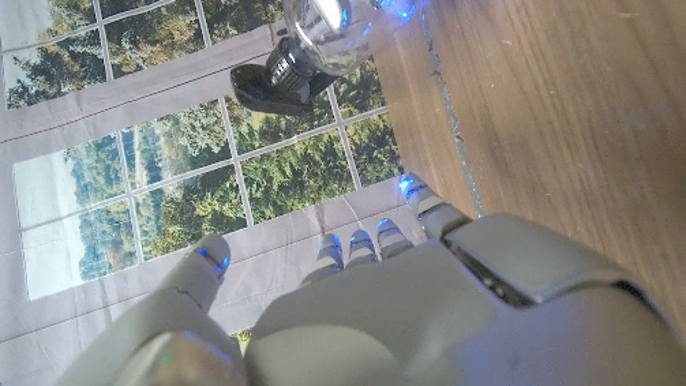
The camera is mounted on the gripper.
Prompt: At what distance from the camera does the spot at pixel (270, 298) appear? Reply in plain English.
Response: The spot at pixel (270, 298) lies at roughly 517 millimetres from the camera.

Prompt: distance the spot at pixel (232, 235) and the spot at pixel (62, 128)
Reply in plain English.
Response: The spot at pixel (62, 128) lies at a distance from the spot at pixel (232, 235) of about 382 millimetres.

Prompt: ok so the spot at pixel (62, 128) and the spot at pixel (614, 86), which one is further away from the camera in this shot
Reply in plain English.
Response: Between the spot at pixel (62, 128) and the spot at pixel (614, 86), the more distant from the lens is the spot at pixel (62, 128).

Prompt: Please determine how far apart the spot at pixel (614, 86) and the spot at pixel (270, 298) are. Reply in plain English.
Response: A straight line from the spot at pixel (614, 86) to the spot at pixel (270, 298) would be 501 millimetres long.

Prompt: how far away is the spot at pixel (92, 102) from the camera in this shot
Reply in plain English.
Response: Seen from the camera, the spot at pixel (92, 102) lies at a depth of 580 millimetres.

